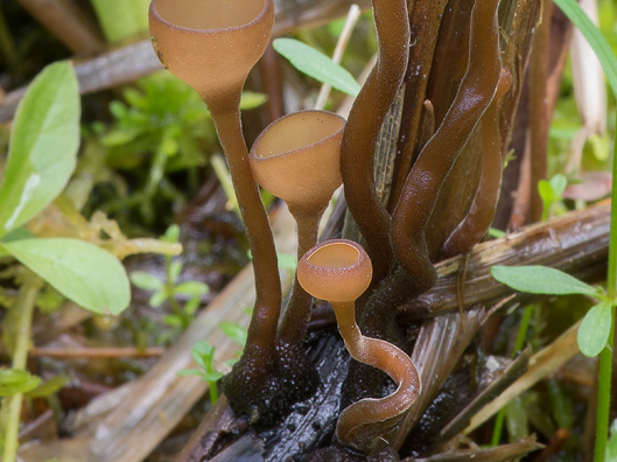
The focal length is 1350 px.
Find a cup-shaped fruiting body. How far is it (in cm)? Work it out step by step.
Position in the image: (342, 292)
Edges: (328, 240), (386, 429)
Apparent size = √((386 − 328)² + (429 − 240)²) = 198 px
True size ≈ 1.1 cm
Distance from the camera = focal length × true size / apparent size = 1350 × 1.1 / 198 = 7.5 cm
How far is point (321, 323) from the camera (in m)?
0.09
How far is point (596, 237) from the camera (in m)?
0.09
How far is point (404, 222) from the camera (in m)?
0.08
